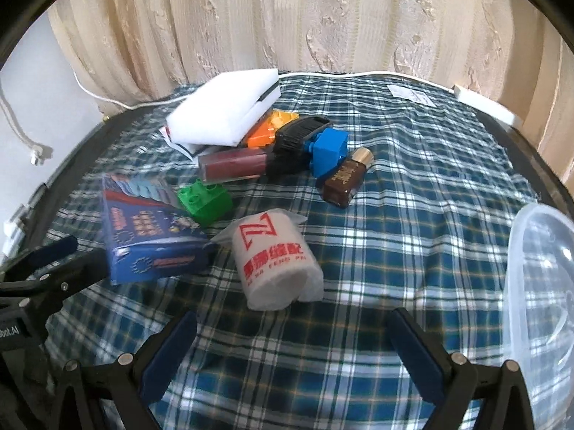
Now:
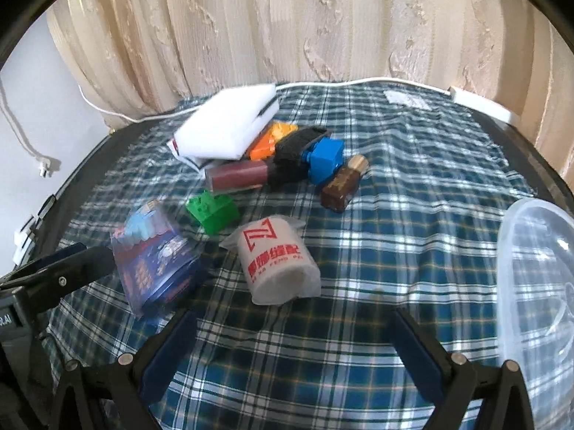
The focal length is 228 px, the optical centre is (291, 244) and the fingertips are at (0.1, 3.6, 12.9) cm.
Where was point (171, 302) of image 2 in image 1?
[160, 302]
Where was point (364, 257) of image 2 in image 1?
[369, 257]
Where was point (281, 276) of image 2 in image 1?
[281, 279]
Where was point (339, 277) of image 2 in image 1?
[342, 279]
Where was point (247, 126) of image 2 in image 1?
[245, 112]
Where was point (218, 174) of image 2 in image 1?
[212, 162]
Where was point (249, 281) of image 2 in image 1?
[244, 282]
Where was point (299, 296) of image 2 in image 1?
[300, 300]
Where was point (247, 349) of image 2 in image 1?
[240, 357]
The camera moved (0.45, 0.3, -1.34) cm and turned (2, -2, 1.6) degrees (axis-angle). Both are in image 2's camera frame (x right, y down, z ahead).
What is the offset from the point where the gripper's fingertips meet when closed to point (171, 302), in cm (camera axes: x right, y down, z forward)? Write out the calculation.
In image 1: (160, 302)
Lens distortion: too large to triangulate
Estimated depth ≈ 13.1 cm
Right of the camera ≈ -7.9 cm
Down from the camera ≈ 3.8 cm
From the fingertips = (right, down, depth) - fingertips = (-7.9, 3.8, 13.1) - (0.1, 3.6, 12.9) = (-8.0, 0.2, 0.2) cm
Between the fingers? no
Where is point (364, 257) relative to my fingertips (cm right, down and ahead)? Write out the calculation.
In image 1: (369, 257)
Lens distortion: small
Without the rotation = (369, 257) rotated by (-2, 2, -1.6) degrees = (379, 263)
Shift in x = 379 - 364 = 15 px
Pixels from centre = 379 - 291 = 88 px
Depth = (focal length × move right - pixels from centre × move ahead) / shift = (228 × 0.45 - 88 × (-1.34)) / 15 = (102.6 - (-117.92)) / 15 = 220.52 / 15 = 14.7 cm
Right of the camera ≈ 4.9 cm
Down from the camera ≈ 0.9 cm
From the fingertips = (right, down, depth) - fingertips = (4.9, 0.9, 14.7) - (0.1, 3.6, 12.9) = (4.8, -2.7, 1.8) cm
Between the fingers? no
